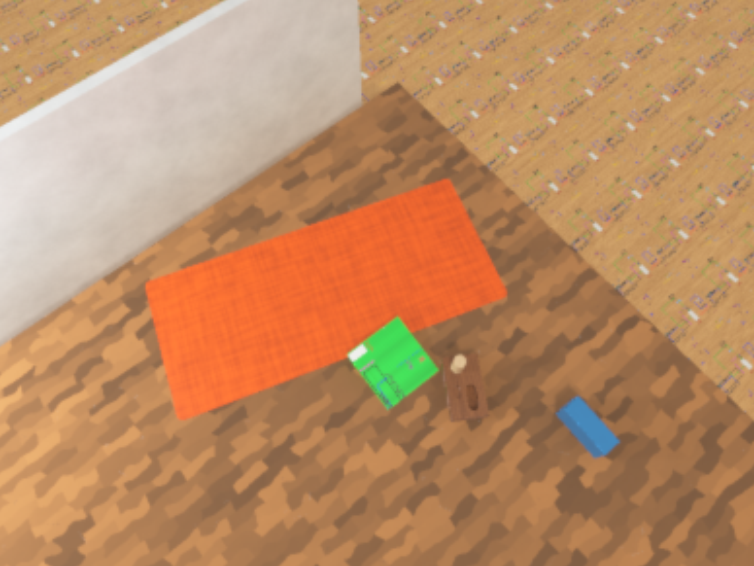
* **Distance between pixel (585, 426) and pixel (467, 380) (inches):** 6
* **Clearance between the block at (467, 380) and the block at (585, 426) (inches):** 4
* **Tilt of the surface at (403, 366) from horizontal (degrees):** 10
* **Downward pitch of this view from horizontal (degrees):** 69
